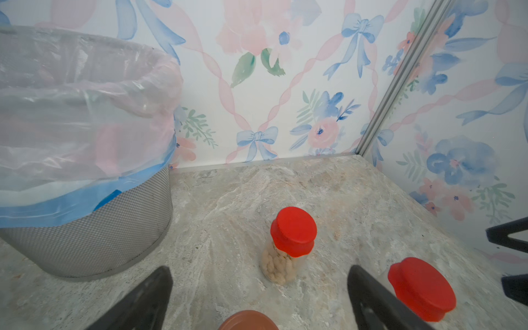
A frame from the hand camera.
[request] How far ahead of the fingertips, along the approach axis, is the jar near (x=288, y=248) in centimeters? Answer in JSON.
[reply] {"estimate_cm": 12.8}
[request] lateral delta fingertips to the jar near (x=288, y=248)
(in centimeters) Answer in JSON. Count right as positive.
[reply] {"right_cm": 4.1}
